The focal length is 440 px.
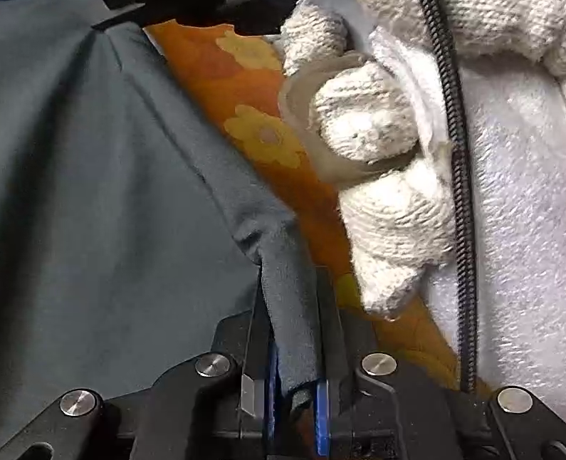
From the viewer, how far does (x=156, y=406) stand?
6.9cm

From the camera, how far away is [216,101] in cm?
30.7

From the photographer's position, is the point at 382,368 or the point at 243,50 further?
the point at 243,50

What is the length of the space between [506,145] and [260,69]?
0.315 metres

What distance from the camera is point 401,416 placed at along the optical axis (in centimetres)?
6.7

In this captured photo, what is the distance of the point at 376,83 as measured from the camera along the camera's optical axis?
91mm

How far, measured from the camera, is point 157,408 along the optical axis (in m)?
0.069

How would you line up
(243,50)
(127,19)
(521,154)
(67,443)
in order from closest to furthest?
(67,443), (521,154), (127,19), (243,50)

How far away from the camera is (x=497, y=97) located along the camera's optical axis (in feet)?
0.270

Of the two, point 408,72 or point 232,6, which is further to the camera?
point 232,6

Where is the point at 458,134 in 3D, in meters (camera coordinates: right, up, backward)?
(0.036, 0.019, -0.082)

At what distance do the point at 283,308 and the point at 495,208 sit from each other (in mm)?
50

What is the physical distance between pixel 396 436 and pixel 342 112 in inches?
2.64

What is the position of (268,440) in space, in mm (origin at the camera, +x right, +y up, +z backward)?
(-3, -37, -70)

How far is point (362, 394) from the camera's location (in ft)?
0.254

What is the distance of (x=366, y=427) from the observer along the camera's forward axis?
7.0cm

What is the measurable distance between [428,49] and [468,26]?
11 mm

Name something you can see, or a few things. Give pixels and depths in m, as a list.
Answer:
- orange flowered bedspread (261, 128): 0.312 m
